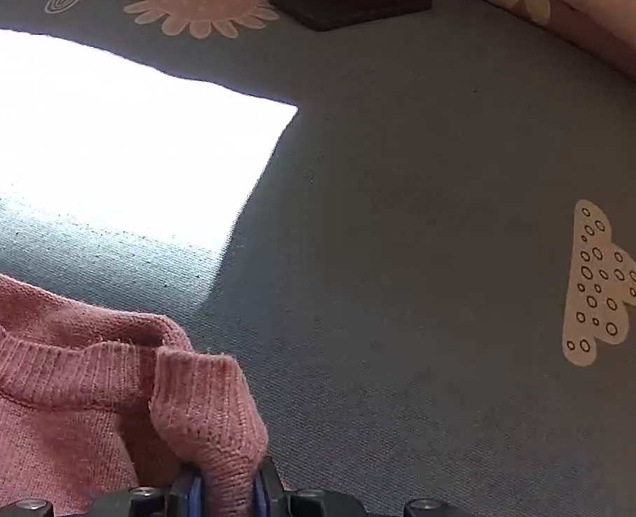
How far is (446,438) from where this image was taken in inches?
9.67

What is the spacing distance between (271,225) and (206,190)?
4.6cm

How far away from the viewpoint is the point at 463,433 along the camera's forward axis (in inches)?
9.77

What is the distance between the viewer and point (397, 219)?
31.6cm

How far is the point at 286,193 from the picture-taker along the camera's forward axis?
0.314 m

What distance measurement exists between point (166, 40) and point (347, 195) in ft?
0.680

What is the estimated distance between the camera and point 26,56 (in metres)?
0.367

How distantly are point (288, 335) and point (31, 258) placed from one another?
0.152 meters

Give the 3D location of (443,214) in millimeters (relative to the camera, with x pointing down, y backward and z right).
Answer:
(-29, -325, 79)

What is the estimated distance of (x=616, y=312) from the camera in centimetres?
30.8

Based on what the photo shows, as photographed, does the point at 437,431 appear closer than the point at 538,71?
Yes

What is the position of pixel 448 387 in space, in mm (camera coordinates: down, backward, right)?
(64, -260, 69)

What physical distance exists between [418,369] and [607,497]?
13.6 centimetres

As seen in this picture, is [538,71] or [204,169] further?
[538,71]

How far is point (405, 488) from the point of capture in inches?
9.02

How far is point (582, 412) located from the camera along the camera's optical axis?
0.266 meters

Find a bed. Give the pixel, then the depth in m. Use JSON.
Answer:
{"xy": [422, 232], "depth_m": 0.313}

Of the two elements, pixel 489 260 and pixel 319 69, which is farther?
pixel 319 69
